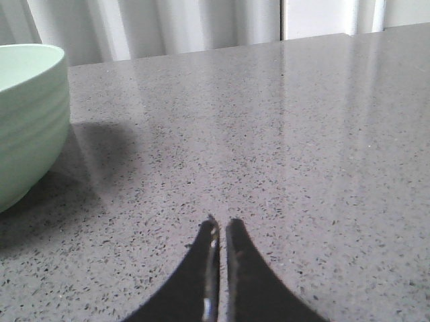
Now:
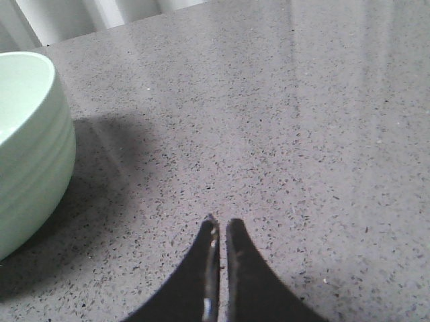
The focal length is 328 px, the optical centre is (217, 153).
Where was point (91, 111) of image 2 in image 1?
[86, 118]
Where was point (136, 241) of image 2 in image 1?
[111, 220]
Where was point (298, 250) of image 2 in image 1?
[267, 235]
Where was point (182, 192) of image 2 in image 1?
[163, 184]
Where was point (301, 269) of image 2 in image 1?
[268, 250]
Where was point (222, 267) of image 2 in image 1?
moved
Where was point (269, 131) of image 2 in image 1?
[252, 143]
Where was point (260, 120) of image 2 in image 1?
[245, 135]
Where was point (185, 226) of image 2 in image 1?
[161, 211]
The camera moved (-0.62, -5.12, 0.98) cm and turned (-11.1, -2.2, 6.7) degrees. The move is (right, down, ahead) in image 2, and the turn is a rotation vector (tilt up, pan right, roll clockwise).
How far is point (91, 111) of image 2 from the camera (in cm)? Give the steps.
Same point in image 1: (86, 118)
Lens distortion: small
With the camera's turn undone = (86, 118) rotated by (11.1, 2.2, -6.7) degrees = (89, 68)
Parallax in y = 68 − 111 = -43 px
Pixels from centre = 68 − 153 = -85 px
Depth = (focal length × move down − pixels from centre × move ahead) / parallax = (328 × (-5.12) − (-85) × 0.98) / (-43) = (-1679.36 − (-83.3)) / (-43) = -1596.06 / (-43) = 37.1 cm
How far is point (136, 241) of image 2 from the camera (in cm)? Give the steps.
Same point in image 1: (111, 220)
Lens distortion: small
With the camera's turn undone = (111, 220) rotated by (11.1, 2.2, -6.7) degrees = (132, 166)
Parallax in y = 166 − 241 = -75 px
Pixels from centre = 166 − 153 = 13 px
Depth = (focal length × move down − pixels from centre × move ahead) / parallax = (328 × (-5.12) − 13 × 0.98) / (-75) = (-1679.36 − 12.74) / (-75) = -1692.1 / (-75) = 22.6 cm
